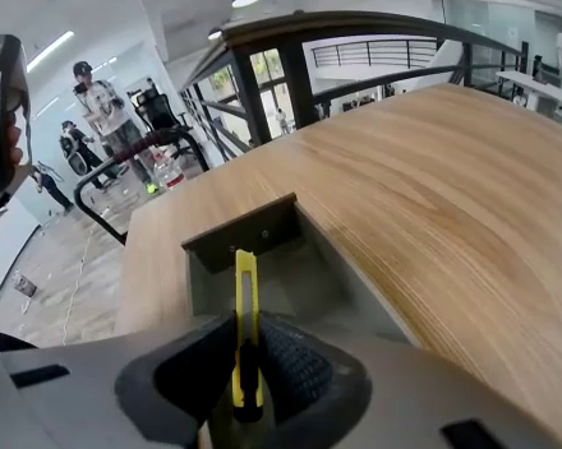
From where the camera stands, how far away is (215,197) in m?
0.309

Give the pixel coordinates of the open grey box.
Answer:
(281, 258)

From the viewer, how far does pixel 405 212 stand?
206 mm

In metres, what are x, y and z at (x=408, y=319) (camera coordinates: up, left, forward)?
(-0.073, -0.101, 0.133)

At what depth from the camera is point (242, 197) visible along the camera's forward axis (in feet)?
0.959

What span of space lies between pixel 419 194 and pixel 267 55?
9.071 metres

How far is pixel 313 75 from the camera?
24.002ft

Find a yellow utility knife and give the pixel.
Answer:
[244, 315]

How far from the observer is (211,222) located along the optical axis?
0.265m

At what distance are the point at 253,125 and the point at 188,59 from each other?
24.894ft

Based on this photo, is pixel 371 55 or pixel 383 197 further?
pixel 371 55

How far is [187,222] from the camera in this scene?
0.279 m

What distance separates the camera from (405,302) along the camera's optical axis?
143 mm

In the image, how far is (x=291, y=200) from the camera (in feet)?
0.631

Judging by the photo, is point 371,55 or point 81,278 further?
point 371,55

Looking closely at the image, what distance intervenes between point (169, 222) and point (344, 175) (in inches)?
11.37

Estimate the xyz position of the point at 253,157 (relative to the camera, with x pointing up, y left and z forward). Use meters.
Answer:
(0.137, 0.054, 0.377)

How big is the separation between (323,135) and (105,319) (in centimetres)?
200.0

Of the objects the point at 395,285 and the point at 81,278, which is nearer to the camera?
the point at 395,285
